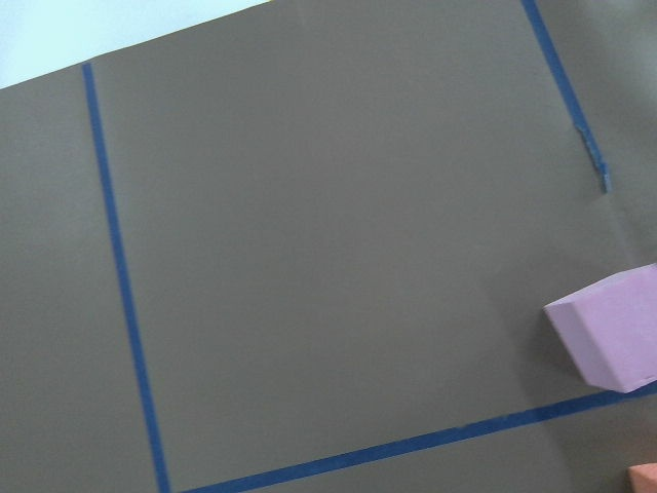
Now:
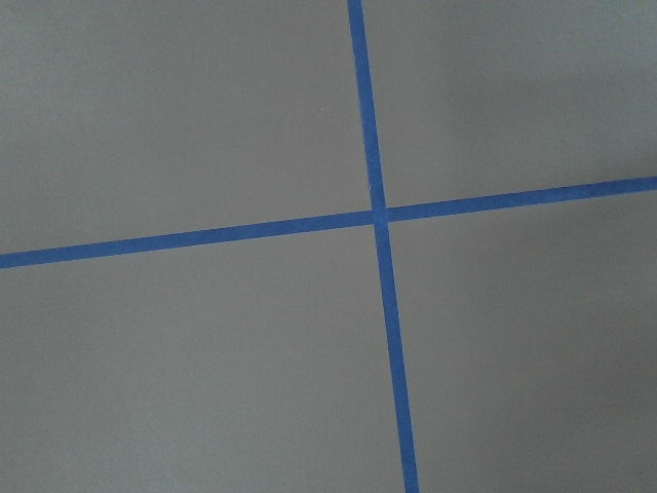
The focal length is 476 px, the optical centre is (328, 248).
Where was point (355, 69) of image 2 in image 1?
[132, 365]
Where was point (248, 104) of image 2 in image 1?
[48, 405]
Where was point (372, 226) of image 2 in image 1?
out of view
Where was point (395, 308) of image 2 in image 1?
out of view
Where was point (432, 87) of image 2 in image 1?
[196, 374]
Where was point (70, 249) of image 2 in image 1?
out of view
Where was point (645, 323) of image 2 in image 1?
out of view
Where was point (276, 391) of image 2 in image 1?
out of view
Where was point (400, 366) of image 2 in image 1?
out of view
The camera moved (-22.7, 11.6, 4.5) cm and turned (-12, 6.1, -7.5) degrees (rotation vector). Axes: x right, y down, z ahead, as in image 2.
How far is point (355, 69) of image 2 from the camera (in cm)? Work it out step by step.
Match in image 1: (132, 365)
Lens distortion: small
Corrected for the turn = (132, 365) rotated by (12, -6.1, 7.5) degrees = (68, 236)
Parallax in x = 68 − 355 = -287 px
Pixels from centre = 68 − 328 = -260 px
Depth = (focal length × move right − pixels from centre × move ahead) ÷ parallax = (476 × (-22.7) − (-260) × 4.5) ÷ (-287) = (-10805.2 − (-1170)) ÷ (-287) = -9635.2 ÷ (-287) = 33.6 cm
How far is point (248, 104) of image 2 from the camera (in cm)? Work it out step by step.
Match in image 1: (48, 405)
Lens distortion: small
Corrected for the turn = (48, 405) rotated by (12, -6.1, 7.5) degrees = (-25, 266)
Parallax in x = -25 − 248 = -273 px
Pixels from centre = -25 − 328 = -353 px
Depth = (focal length × move right − pixels from centre × move ahead) ÷ parallax = (476 × (-22.7) − (-353) × 4.5) ÷ (-273) = (-10805.2 − (-1588.5)) ÷ (-273) = -9216.7 ÷ (-273) = 33.8 cm
